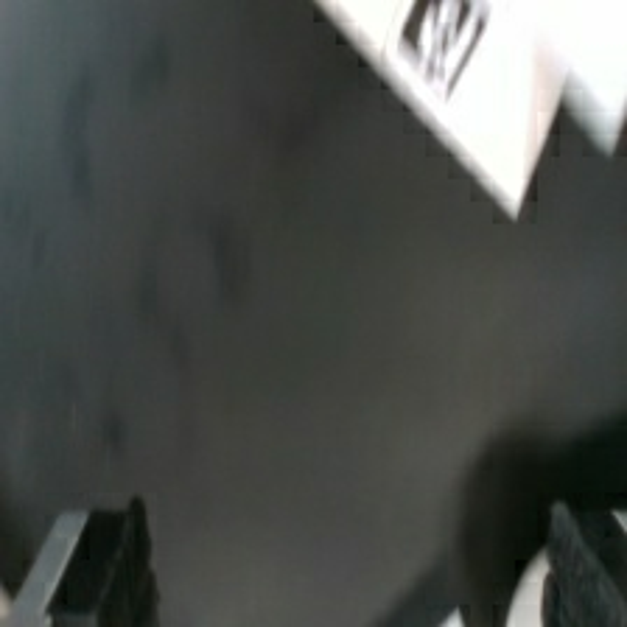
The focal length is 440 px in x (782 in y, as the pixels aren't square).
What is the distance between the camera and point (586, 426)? 179 mm
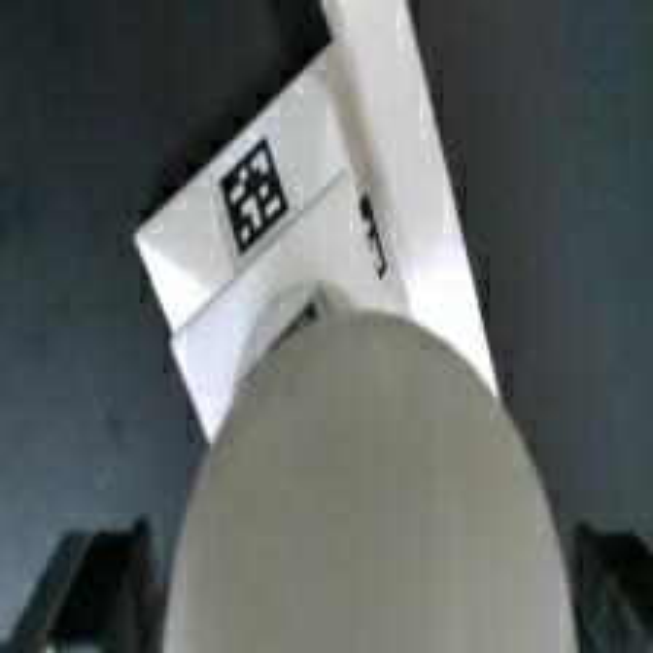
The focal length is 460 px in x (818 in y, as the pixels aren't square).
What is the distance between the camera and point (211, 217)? 174 mm
